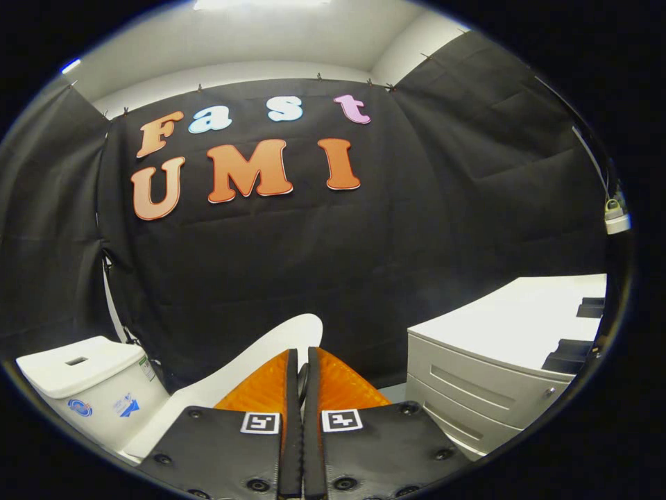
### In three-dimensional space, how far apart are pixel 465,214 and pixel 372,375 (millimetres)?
1089 mm.

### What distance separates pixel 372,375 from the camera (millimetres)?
1030 mm.

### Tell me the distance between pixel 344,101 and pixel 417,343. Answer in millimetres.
1397 mm.

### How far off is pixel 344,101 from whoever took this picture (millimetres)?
1080 mm.

